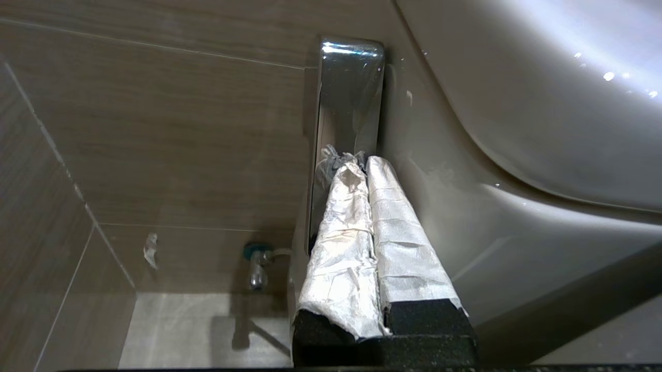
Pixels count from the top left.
Q: Can you measure the spot at (243, 163) to the spot at (39, 101)?
(A) 10.1 cm
(B) 4.8 cm
(C) 20.9 cm
A: (C) 20.9 cm
Q: Say how far the spot at (100, 70) is from the spot at (255, 236).
(A) 6.8 cm
(B) 33.1 cm
(C) 11.6 cm
(D) 19.6 cm
A: (B) 33.1 cm
Q: In terms of distance from the camera, does the spot at (63, 255) exceed the spot at (25, 308)?
(A) No
(B) Yes
A: (B) Yes
Q: From this vantage point, how far off is the spot at (255, 236)?
(A) 57.0 cm
(B) 83.7 cm
A: (A) 57.0 cm
Q: Which sits further from the lens, the spot at (137, 109) or the spot at (243, 163)?
(A) the spot at (243, 163)
(B) the spot at (137, 109)
A: (A) the spot at (243, 163)
Q: If you stretched a string from the spot at (63, 255) straight to the spot at (25, 308), how long would it be?
(A) 17.6 cm
(B) 8.2 cm
A: (B) 8.2 cm
